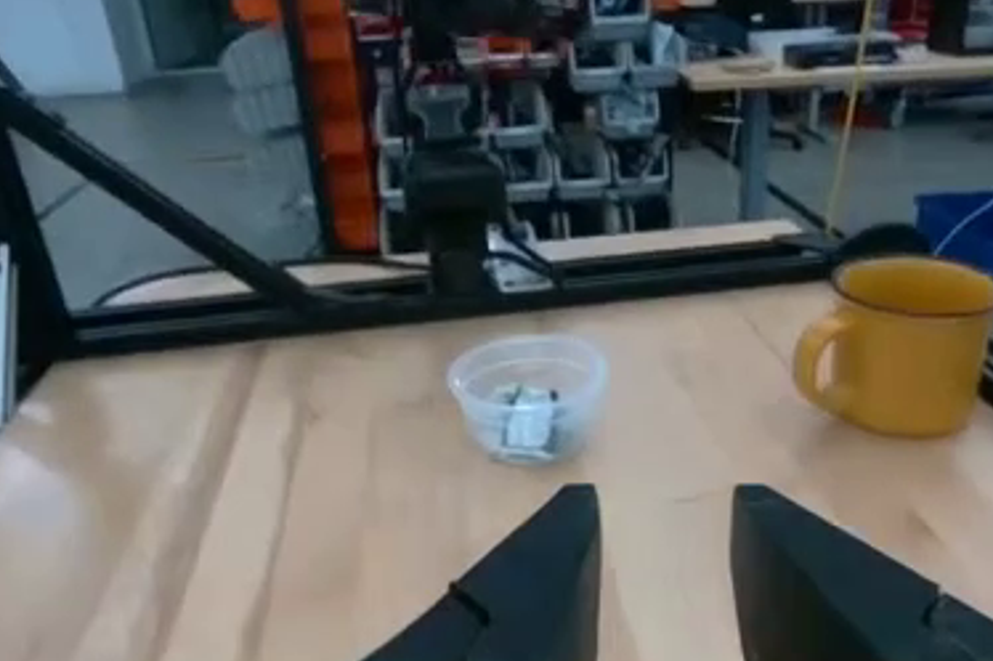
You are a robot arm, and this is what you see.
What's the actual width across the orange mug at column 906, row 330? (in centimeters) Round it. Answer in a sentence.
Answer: The true width of the orange mug at column 906, row 330 is 11cm.
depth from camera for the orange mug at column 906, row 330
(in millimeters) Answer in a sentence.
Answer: The z-distance from the camera to the orange mug at column 906, row 330 is 538mm.
